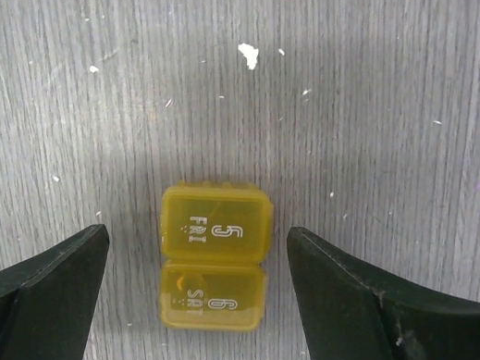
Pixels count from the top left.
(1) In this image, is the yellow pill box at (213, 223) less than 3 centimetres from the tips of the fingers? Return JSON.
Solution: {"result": true}
